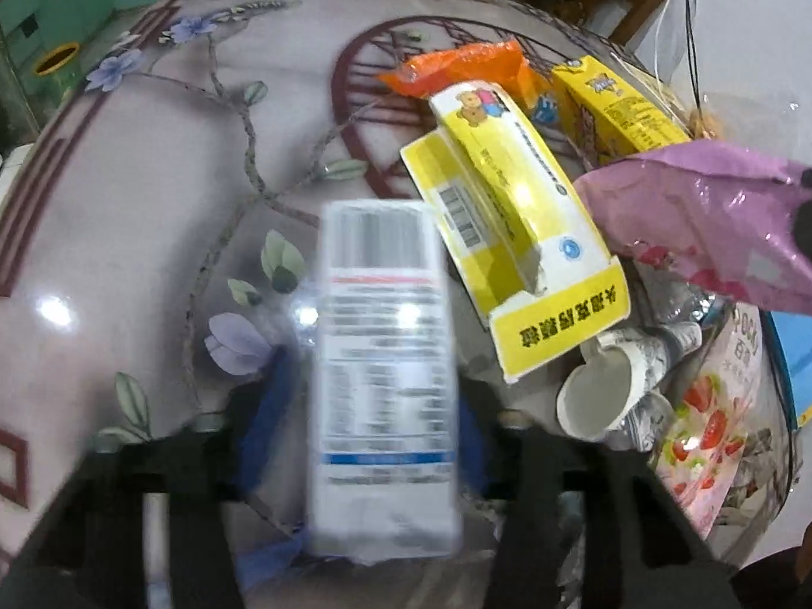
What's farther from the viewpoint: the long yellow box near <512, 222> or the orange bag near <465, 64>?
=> It would be the orange bag.
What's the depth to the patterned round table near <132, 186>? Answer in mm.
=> It's 171 mm away.
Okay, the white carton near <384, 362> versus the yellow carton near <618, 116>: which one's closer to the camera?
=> Pretty sure it's the white carton.
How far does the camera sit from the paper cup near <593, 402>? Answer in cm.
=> The paper cup near <593, 402> sits about 12.3 cm away.
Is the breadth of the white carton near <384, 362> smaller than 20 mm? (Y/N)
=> N.
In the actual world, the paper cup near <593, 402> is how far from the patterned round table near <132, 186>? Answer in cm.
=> I'd say 25.7 cm.
